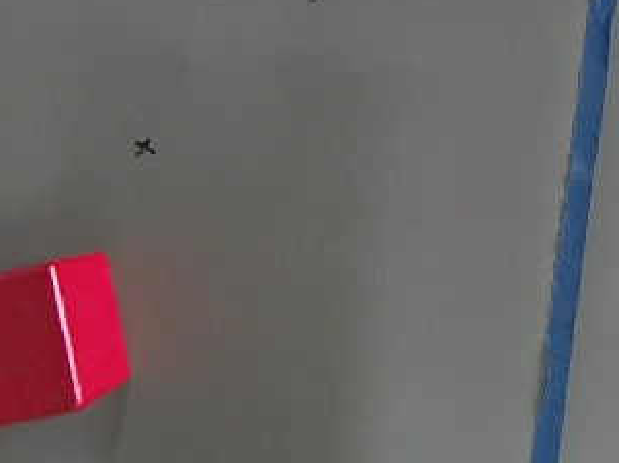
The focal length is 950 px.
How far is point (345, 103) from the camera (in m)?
0.36
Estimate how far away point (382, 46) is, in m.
0.36
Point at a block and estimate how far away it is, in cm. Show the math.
Location: (23, 343)
Edge pixels: (8, 274), (38, 416)
Size in the image = √((38 - 8)² + (416 - 274)²) = 145 px
Physical size ≈ 4.8 cm
Depth = focal length × physical size / size in the image = 950 × 4.8 / 145 = 31.4 cm
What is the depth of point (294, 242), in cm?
36.0
